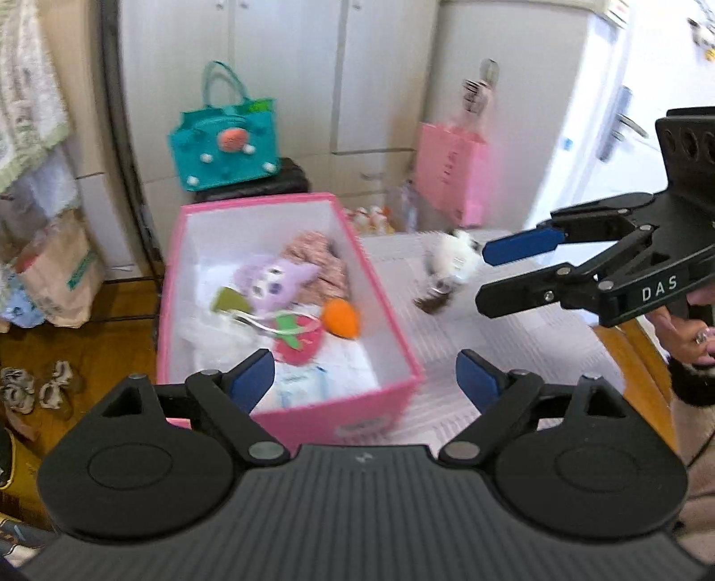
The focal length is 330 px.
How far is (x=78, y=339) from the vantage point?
3.303ft

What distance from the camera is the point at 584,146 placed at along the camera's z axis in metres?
0.652

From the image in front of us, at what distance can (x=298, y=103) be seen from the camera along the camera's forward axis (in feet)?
3.252

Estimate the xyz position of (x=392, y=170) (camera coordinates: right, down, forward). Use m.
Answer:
(0.126, -0.437, 1.330)

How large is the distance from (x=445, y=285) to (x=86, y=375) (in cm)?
131.0

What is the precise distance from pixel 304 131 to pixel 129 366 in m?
1.070

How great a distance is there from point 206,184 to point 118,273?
78.5 centimetres

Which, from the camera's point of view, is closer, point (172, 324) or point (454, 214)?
point (172, 324)

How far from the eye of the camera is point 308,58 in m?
0.896

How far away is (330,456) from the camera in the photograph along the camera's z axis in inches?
2.22

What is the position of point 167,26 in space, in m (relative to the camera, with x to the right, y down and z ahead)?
(-0.565, -0.730, 0.638)

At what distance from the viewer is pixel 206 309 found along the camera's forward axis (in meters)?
0.399

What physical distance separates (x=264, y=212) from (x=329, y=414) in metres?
0.285

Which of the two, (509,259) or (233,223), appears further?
(233,223)

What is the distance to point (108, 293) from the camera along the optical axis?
1.199 meters

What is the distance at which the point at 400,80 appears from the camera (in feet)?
3.474

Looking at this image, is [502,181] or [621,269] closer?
[621,269]
